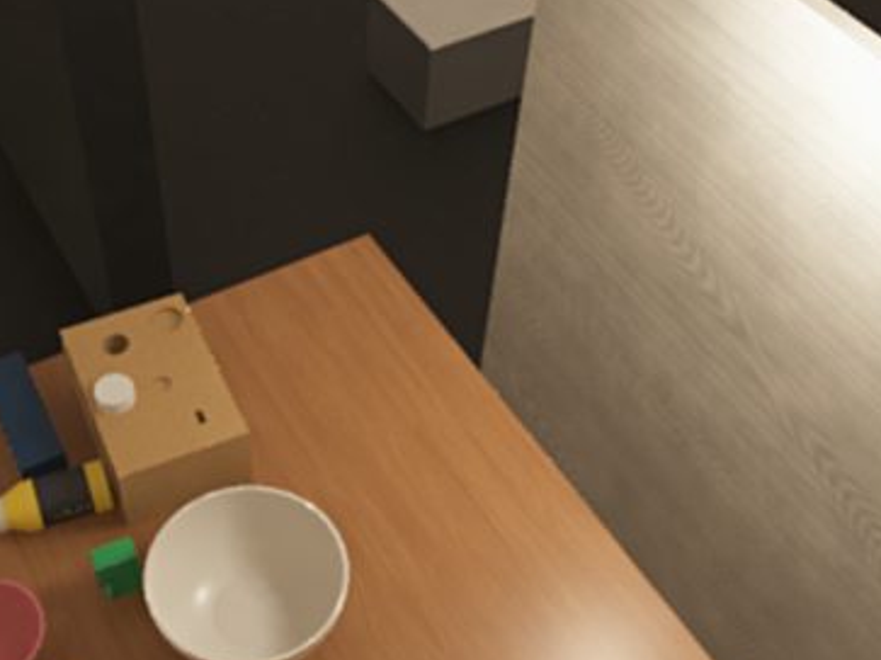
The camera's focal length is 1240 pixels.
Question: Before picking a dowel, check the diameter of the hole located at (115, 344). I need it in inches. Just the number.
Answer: 1.0

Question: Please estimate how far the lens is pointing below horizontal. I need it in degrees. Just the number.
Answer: 49

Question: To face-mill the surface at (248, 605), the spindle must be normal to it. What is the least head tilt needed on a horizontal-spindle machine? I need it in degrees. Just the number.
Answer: 90

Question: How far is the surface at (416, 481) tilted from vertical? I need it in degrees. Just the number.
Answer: 90

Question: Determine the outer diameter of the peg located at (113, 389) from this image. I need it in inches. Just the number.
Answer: 1.4

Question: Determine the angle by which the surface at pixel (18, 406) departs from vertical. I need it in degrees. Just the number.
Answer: 90

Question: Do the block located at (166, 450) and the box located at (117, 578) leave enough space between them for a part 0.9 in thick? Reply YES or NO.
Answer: YES

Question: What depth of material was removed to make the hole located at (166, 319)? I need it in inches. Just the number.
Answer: 0.3

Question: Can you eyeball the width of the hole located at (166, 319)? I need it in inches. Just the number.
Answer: 1.3

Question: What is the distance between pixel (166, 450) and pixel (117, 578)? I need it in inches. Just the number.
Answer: 4.5

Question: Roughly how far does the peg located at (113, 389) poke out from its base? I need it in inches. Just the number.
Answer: 0.5

